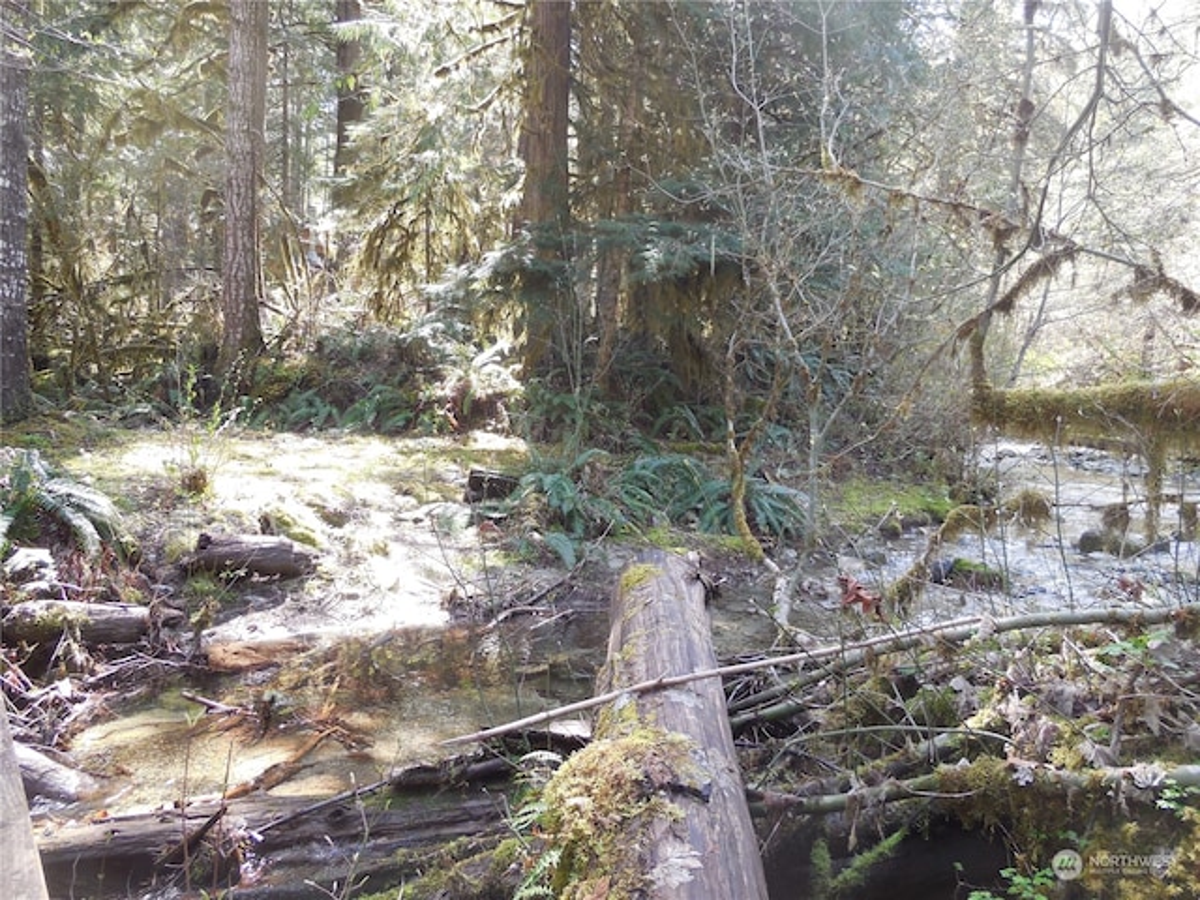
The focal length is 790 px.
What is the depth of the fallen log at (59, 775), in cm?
335.2
